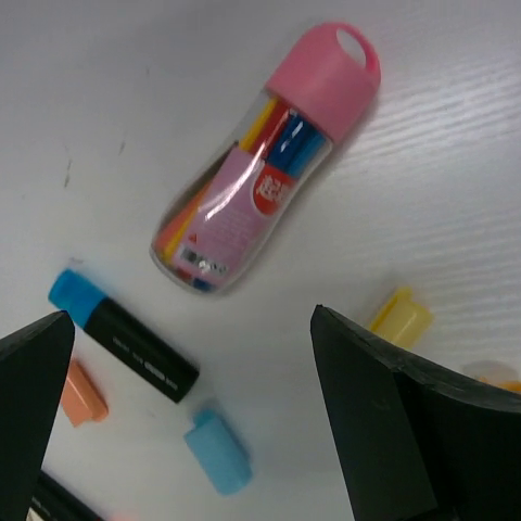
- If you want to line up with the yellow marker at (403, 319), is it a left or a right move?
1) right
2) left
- 1
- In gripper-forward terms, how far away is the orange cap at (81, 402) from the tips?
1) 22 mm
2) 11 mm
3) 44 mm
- 1
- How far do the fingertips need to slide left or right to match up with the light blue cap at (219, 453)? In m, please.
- Right by 0.013 m
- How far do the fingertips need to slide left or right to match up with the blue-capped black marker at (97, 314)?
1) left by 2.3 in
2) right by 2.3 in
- 1
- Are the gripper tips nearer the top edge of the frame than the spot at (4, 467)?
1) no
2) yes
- 2
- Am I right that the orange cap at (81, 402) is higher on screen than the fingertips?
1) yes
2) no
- 2
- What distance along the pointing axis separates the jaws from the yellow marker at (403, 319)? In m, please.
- 0.022 m
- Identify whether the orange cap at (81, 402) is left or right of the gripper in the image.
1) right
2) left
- 2
